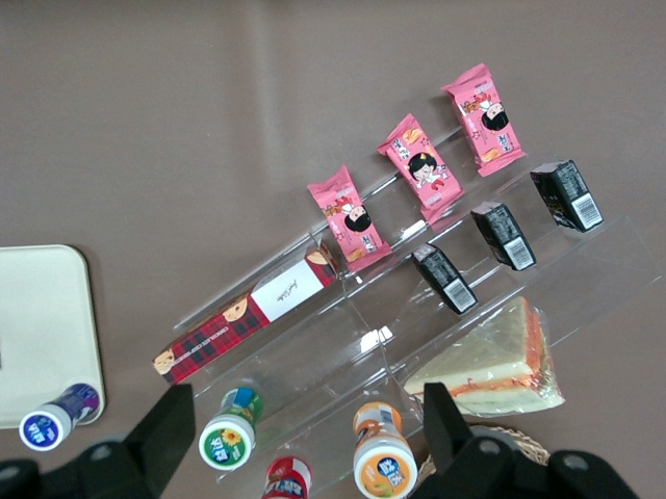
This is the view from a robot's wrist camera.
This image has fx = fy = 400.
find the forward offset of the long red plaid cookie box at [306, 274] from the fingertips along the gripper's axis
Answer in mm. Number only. 293
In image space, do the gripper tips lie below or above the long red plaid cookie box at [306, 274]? below
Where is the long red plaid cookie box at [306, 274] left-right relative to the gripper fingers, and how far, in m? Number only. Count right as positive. -0.026
